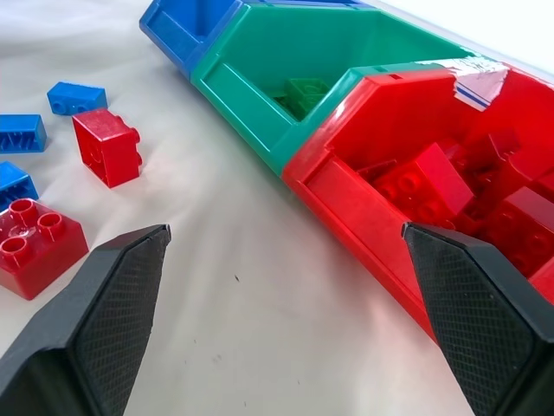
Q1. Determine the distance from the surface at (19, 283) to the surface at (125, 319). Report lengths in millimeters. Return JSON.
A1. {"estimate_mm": 90}

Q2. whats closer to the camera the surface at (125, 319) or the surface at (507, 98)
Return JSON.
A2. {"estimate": "surface at (125, 319)"}

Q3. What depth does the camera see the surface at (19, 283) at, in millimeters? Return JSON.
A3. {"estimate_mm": 130}

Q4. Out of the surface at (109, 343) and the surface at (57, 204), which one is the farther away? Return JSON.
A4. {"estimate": "surface at (57, 204)"}

